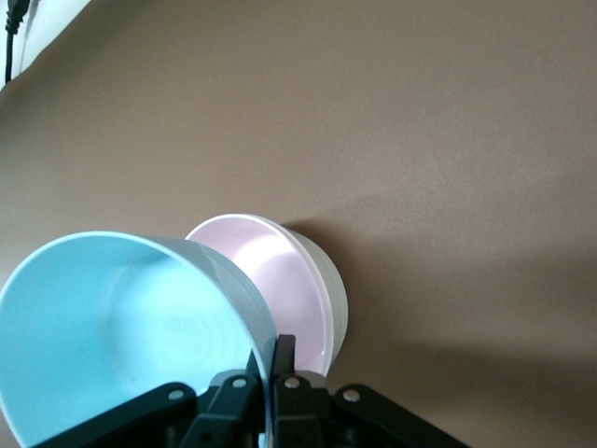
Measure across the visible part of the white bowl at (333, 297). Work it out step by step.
Real size ≈ 9.8 cm
Edges: (229, 214), (341, 344)
Apparent size = √((341 − 229)² + (344 − 214)²) = 172 px
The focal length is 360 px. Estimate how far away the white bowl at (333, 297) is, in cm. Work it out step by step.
Depth = focal length × real size ÷ apparent size = 360 × 9.8 ÷ 172 = 20.5 cm
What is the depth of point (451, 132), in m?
0.197
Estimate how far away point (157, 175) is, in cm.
33.0
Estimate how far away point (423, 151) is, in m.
0.205
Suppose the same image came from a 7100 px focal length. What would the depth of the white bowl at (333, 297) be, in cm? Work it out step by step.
Depth = focal length × real size ÷ apparent size = 7100 × 9.8 ÷ 172 = 404.5 cm
